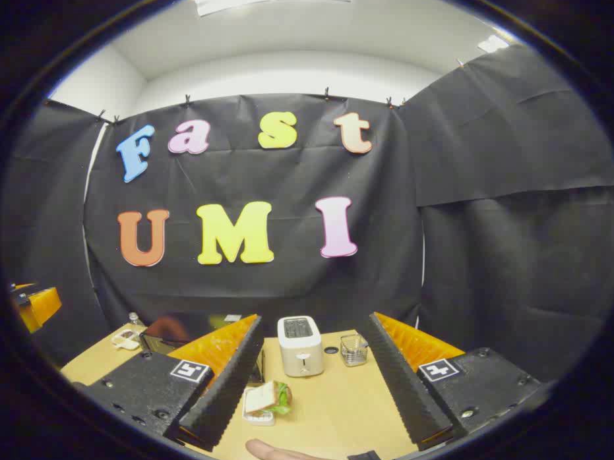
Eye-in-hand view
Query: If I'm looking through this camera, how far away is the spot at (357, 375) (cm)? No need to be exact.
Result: approx. 53 centimetres
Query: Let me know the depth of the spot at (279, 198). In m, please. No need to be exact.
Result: approx. 0.97 metres
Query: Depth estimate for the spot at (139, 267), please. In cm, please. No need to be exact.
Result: approx. 79 centimetres
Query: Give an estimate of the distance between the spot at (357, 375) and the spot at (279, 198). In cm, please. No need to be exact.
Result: approx. 89 centimetres
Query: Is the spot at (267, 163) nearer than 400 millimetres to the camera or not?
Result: no
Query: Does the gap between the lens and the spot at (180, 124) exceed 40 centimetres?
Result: yes
